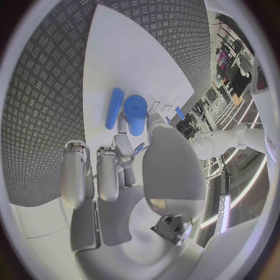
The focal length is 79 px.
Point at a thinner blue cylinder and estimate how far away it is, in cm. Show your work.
Position in the image: (114, 107)
Endpoints: (107, 128), (119, 88)
Size in pixels = √((119 − 107)² + (128 − 88)²) = 42 px
True size ≈ 5.4 cm
Distance = focal length × true size / size in pixels = 79 × 5.4 / 42 = 10.2 cm
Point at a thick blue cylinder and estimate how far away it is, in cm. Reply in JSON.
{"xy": [136, 114], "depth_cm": 11.1}
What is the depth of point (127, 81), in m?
0.096
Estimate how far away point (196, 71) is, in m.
0.161
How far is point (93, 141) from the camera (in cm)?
14.6
